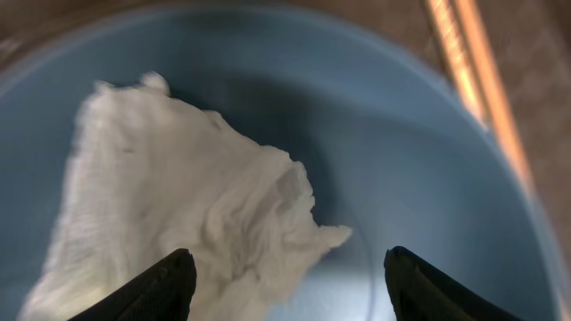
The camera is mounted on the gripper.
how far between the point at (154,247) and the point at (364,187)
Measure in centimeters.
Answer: About 8.4 cm.
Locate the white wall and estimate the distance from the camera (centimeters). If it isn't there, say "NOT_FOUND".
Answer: NOT_FOUND
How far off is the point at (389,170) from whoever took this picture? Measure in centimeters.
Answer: About 11.3 cm.
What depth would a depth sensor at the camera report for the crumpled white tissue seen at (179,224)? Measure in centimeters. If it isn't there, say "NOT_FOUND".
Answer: About 10.7 cm.
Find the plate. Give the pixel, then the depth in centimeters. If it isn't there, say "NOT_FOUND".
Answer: (401,160), 10.7 cm
